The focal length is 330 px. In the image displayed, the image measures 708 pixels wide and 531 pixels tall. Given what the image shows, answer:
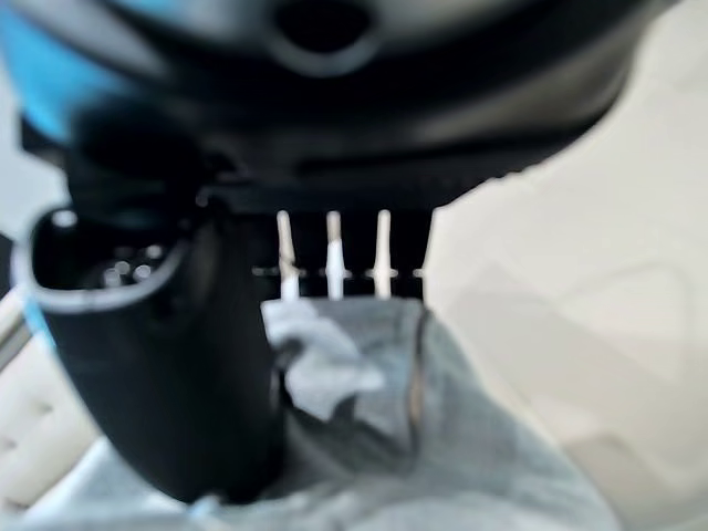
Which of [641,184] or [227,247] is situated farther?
[641,184]

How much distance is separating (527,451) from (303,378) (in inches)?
2.81

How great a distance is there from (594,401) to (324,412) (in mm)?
252

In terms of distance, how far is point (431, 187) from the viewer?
69mm

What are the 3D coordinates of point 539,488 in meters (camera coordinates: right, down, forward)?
(0.049, 0.056, 0.088)

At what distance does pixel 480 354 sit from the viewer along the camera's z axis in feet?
1.125

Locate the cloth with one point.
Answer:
(365, 410)

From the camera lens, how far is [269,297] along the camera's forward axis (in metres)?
0.134

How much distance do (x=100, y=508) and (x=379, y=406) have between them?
2.99 inches

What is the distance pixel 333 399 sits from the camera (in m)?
0.108

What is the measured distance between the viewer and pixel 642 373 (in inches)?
9.69

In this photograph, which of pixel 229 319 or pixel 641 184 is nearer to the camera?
pixel 229 319

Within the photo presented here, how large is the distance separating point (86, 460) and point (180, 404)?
5.7cm

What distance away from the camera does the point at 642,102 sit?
369mm

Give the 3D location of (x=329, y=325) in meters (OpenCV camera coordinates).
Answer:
(-0.009, 0.019, 0.128)

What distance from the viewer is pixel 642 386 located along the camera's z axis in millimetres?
242

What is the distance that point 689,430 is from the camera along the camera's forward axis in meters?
0.218

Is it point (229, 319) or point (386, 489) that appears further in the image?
point (386, 489)
